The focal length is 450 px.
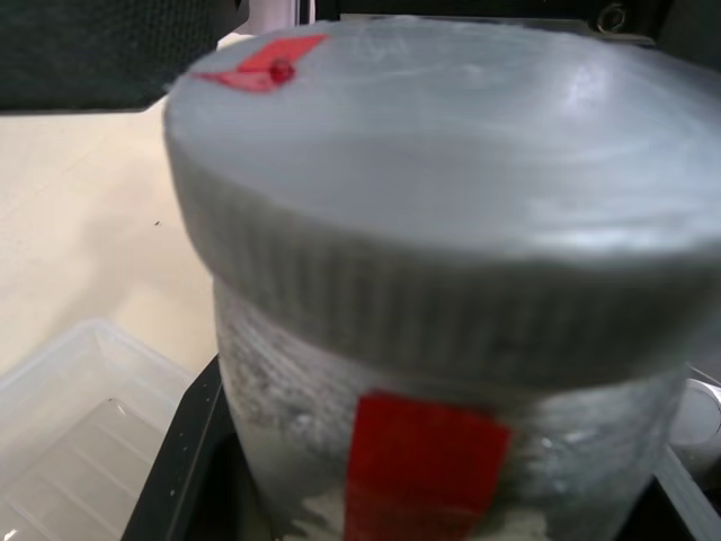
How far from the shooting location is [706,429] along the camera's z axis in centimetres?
25.6

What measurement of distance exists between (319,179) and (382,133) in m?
0.014

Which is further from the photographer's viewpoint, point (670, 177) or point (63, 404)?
point (63, 404)

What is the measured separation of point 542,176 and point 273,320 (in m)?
0.044

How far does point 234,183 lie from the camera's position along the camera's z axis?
63mm

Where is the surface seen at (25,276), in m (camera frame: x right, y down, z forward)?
(-0.222, 0.003, 0.290)

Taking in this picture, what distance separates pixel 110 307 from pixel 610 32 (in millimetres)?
283

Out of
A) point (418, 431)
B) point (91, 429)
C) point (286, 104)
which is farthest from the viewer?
point (91, 429)

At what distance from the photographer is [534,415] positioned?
0.168 feet

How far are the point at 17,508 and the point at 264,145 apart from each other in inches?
8.21

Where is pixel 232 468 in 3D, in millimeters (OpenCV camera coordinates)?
(-19, 29, 64)

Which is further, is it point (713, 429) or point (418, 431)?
point (713, 429)

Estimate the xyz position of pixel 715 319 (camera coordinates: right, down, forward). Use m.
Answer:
(0.061, 0.008, 0.076)

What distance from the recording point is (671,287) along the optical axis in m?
0.060

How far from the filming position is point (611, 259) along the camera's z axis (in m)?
0.056

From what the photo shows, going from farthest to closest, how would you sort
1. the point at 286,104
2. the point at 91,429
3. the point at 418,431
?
the point at 91,429, the point at 286,104, the point at 418,431

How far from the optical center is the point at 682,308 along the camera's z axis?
2.51 inches

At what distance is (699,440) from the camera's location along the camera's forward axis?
0.831 ft

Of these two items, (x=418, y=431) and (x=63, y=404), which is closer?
(x=418, y=431)

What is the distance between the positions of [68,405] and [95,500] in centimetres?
5.5

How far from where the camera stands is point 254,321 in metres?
0.062

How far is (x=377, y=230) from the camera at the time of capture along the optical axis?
5.4 cm
